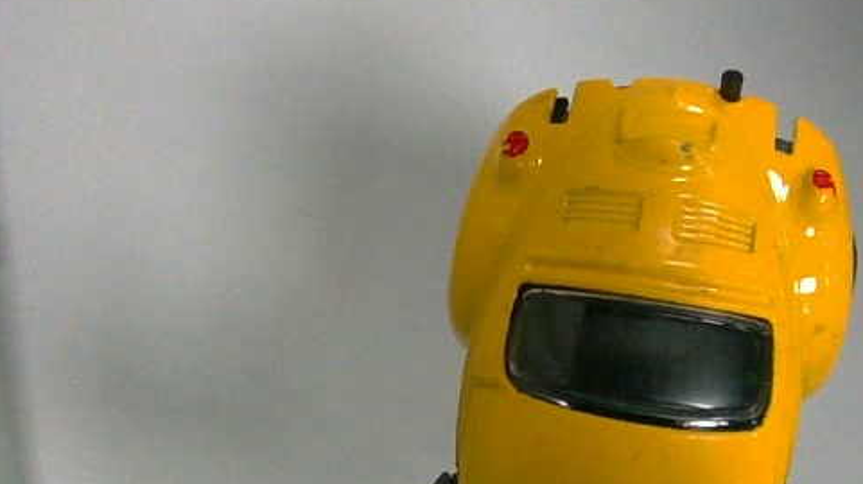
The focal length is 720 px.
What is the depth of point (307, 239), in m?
0.223
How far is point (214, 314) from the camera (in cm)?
23.9
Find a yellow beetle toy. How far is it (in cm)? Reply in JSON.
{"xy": [653, 267], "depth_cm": 7.4}
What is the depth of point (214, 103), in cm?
22.6
